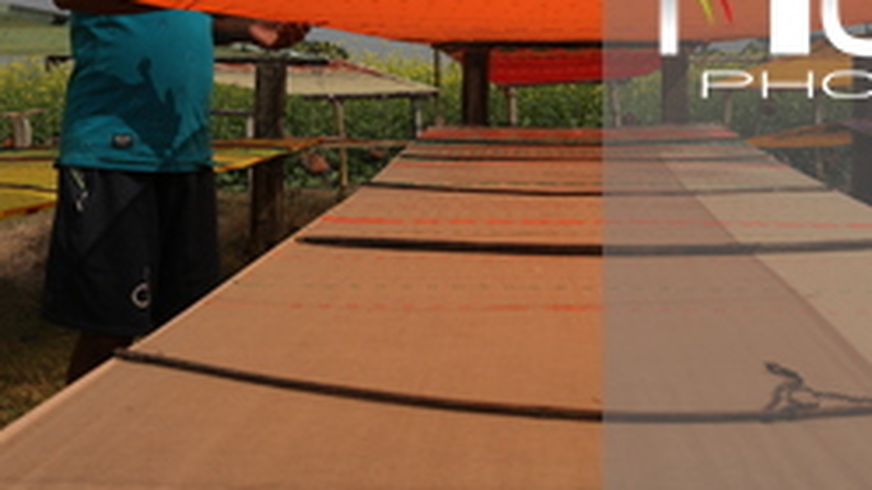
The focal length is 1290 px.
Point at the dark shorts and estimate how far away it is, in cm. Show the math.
Location: (131, 250)
Endpoints: (43, 306), (215, 194)
Span in the image = sqrt((215 - 43)^2 + (306 - 194)^2) = 205 px
Physical span: about 36.2 cm
Depth = focal length * physical span / span in the image = 1290 * 36.2 / 205 = 227.8 cm
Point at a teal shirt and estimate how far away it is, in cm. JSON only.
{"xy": [141, 89], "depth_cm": 226.2}
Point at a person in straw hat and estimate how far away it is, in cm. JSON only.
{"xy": [141, 78], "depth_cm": 225.9}
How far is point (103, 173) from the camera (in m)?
2.257
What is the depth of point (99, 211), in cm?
226.1
